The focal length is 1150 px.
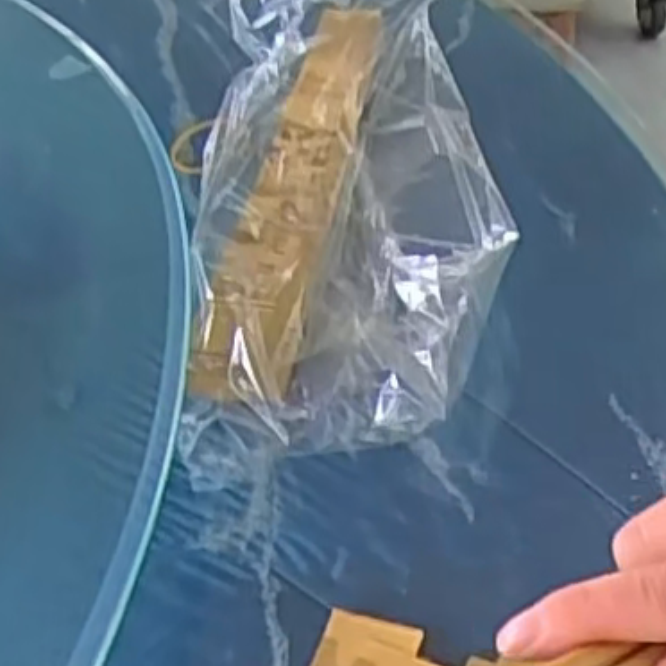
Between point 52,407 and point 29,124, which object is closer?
point 52,407

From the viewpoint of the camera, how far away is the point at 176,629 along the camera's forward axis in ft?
1.262

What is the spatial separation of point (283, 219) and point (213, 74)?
18.8 cm

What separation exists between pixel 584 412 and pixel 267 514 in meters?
0.126

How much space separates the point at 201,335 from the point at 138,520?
7.4 cm

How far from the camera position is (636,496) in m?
0.396

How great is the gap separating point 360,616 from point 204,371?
12.0 cm

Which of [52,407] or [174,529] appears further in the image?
[52,407]

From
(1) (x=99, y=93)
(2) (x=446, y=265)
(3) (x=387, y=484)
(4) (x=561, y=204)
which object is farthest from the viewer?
(1) (x=99, y=93)

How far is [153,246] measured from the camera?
49.5 centimetres

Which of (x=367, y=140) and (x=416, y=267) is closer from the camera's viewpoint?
(x=416, y=267)

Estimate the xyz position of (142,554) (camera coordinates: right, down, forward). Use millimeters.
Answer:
(-66, 77, 405)

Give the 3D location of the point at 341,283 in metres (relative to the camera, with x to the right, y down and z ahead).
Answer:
(0.004, -0.021, 0.489)

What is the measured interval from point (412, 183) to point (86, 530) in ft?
0.670

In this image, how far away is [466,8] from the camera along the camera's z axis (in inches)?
25.70

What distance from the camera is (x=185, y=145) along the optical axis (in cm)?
59.3

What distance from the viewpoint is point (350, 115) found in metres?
0.540

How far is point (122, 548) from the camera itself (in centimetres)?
41.0

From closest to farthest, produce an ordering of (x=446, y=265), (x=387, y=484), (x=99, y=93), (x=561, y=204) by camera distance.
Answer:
(x=387, y=484)
(x=446, y=265)
(x=561, y=204)
(x=99, y=93)

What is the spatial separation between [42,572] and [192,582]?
5.6 centimetres

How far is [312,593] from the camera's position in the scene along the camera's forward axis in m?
0.387

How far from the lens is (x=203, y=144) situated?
605 mm

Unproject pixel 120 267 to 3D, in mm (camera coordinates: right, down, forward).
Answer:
(-91, -28, 501)
